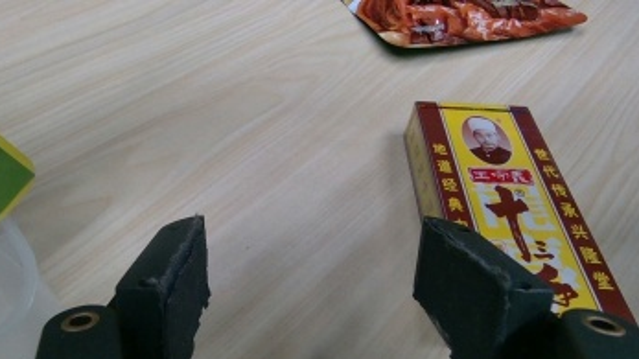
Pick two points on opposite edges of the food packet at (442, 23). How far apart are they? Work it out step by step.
True size: about 16.1 cm
Endpoints: (365, 23), (580, 23)
Size in the image = 580 - 365 = 215 px
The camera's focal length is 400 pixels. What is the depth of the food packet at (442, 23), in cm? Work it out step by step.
Depth = focal length * true size / size in the image = 400 * 16.1 / 215 = 30.0 cm
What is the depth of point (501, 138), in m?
0.19
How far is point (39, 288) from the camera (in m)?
0.16
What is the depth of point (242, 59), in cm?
26.0
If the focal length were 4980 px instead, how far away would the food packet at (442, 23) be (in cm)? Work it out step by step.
Depth = focal length * true size / size in the image = 4980 * 16.1 / 215 = 372.9 cm
